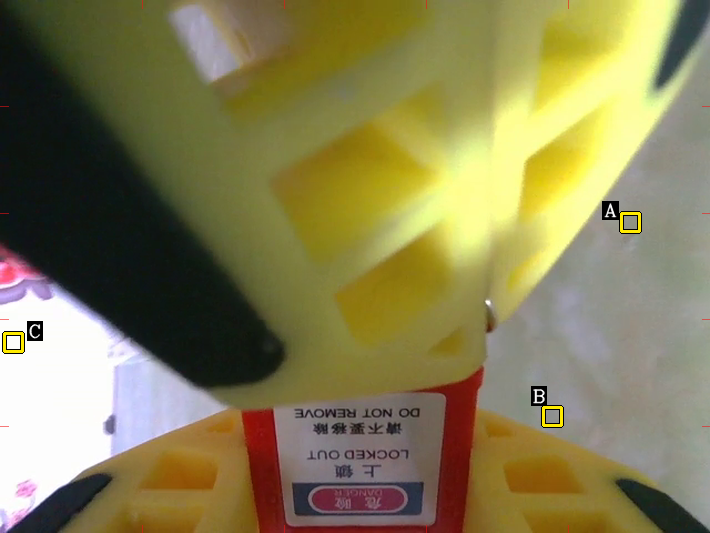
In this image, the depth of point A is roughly 4.3 inches.
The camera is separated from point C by 18.4 inches.
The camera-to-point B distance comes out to 4.8 inches.
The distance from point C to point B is 21.7 inches.
